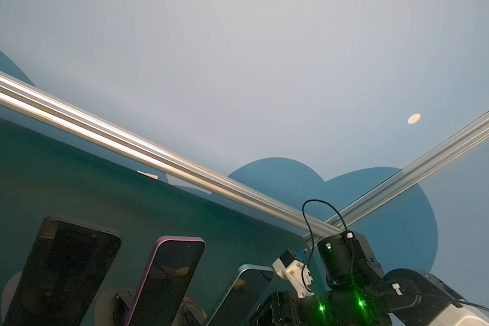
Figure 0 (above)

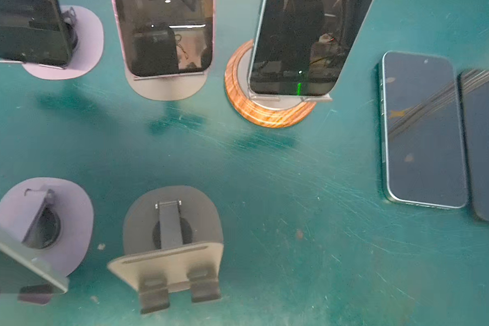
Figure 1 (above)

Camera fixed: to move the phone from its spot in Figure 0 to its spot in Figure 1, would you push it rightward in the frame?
yes

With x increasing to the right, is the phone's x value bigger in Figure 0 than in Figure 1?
no

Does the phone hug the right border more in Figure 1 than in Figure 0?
yes

